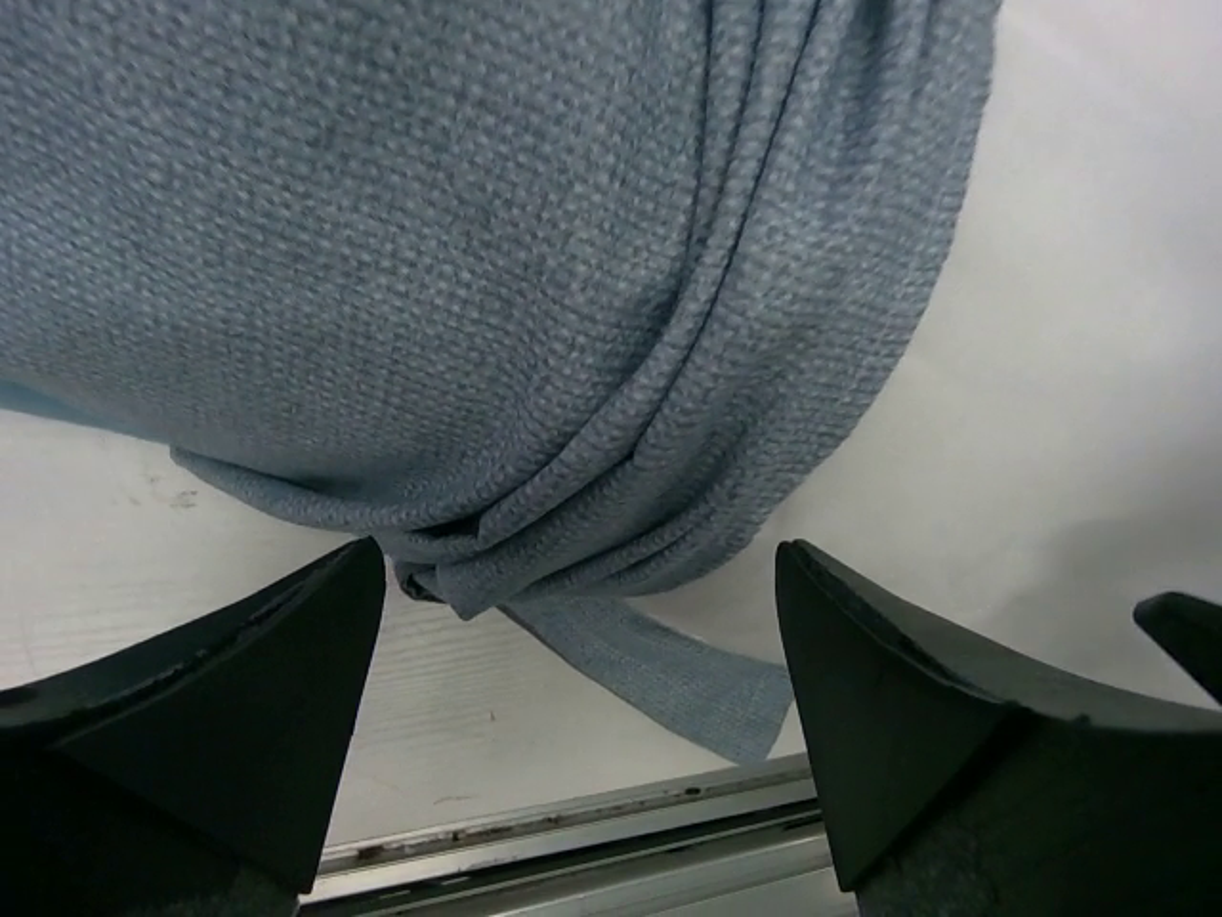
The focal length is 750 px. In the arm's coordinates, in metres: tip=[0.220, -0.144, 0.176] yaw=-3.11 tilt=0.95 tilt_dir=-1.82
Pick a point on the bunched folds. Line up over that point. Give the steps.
Bunched folds: at (659, 392)
Going straight down, the gripper lands at: (552, 543)
Gap right in the picture ≈ 0.010 m
Gap up in the picture ≈ 0.031 m
Picture right, in the arm's axes = (cos(yaw), sin(yaw)) = (cos(-3.11), sin(-3.11)) = (-1.000, -0.032)
Picture up, in the arm's axes = (-sin(yaw), cos(yaw)) = (0.032, -1.000)
Move = gap right · picture right + gap up · picture up = 0.010 · (-1.000, -0.032) + 0.031 · (0.032, -1.000) = (-0.009, -0.031) m
Target = tip + move = (0.220, -0.144) + (-0.009, -0.031) = (0.211, -0.175) m
Length of the move = √((-0.009)² + (-0.031)²) = 0.032 m
Lined up to begin with (within 0.02 m)? 0.032 ≥ 0.02, so no
